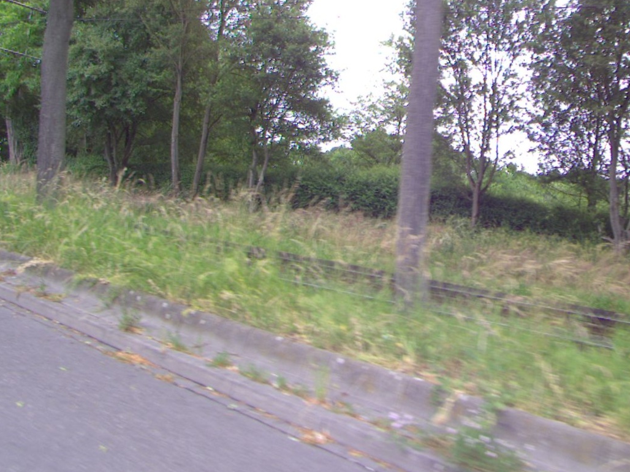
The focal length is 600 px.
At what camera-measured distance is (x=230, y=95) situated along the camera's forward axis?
24.6 meters

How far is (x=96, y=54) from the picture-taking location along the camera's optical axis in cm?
2969

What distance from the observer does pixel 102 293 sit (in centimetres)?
738

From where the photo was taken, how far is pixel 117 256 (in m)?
7.85

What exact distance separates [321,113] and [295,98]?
1.59 meters

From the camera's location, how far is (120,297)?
718 cm

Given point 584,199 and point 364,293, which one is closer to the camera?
point 364,293

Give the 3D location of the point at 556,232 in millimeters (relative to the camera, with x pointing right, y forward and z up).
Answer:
(8575, 20422, 92)

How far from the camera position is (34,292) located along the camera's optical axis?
7925mm

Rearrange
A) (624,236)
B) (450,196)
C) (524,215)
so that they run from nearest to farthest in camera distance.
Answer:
(624,236)
(524,215)
(450,196)

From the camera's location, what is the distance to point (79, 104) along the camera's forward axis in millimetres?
28361

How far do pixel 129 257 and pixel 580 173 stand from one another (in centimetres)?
1563

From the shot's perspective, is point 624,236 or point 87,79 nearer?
point 624,236

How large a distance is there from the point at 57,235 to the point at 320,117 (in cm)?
1932

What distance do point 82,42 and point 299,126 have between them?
10.2 meters

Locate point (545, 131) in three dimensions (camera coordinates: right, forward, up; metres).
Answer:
(7.52, 18.82, 3.28)

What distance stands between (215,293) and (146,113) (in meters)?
26.5

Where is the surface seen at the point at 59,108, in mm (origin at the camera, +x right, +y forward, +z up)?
(-4454, 11719, 2209)

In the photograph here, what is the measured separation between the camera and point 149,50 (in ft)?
94.5

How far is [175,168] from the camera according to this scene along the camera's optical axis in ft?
91.5

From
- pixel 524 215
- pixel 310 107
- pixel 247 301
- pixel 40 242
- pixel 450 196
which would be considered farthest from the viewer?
pixel 310 107

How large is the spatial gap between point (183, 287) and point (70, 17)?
672 centimetres

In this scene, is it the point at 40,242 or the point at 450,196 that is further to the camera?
the point at 450,196
